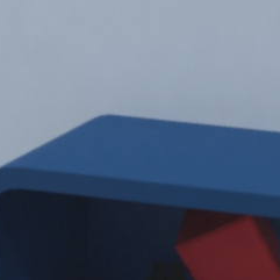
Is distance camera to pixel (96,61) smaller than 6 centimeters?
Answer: no
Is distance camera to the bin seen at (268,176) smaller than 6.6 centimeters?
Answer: no
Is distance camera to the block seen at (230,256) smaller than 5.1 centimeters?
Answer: no
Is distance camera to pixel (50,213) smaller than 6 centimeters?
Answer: no
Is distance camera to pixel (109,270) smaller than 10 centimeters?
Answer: no
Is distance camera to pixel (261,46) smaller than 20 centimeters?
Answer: yes
